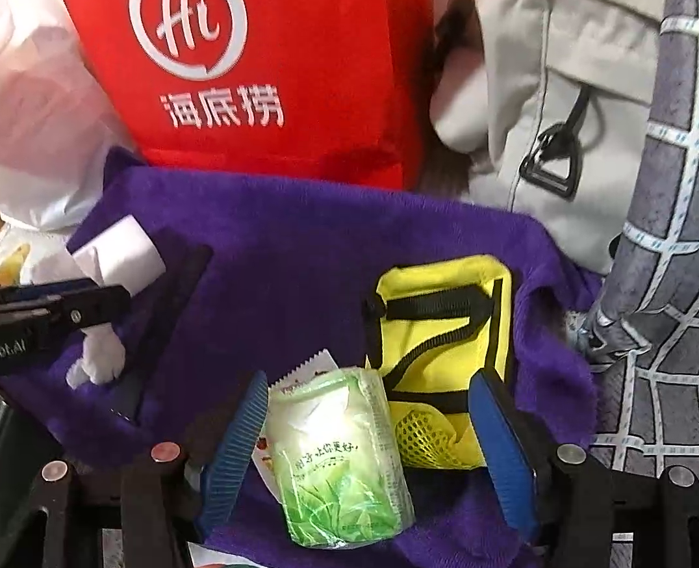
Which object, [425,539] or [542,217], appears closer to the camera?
[425,539]

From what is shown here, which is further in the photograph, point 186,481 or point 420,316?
point 420,316

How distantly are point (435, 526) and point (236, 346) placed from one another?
14.9 cm

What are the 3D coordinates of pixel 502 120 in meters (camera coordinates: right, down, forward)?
(0.084, -0.090, 0.196)

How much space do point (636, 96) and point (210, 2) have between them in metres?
0.22

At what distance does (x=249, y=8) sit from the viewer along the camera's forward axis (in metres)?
0.16

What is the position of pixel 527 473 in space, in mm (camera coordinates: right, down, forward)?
(36, 39, 70)

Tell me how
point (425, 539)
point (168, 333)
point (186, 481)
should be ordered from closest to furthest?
point (186, 481), point (425, 539), point (168, 333)

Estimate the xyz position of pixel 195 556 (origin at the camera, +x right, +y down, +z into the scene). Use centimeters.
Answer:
(-8.3, 14.4, 16.5)

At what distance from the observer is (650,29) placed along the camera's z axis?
11.1cm

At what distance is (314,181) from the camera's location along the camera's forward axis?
249mm

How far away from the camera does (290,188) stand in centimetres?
25.3

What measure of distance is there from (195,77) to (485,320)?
8.47 inches

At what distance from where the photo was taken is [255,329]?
9.22 inches

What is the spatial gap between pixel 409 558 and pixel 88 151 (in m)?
0.37

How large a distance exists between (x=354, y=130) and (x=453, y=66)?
7.5 centimetres

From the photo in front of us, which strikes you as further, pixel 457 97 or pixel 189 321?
pixel 189 321

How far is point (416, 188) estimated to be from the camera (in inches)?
10.55

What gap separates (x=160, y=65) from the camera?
206 mm

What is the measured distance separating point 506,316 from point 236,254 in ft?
0.59

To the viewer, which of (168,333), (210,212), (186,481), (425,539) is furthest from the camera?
(210,212)

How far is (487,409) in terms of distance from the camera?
0.10m

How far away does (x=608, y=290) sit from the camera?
0.15 m
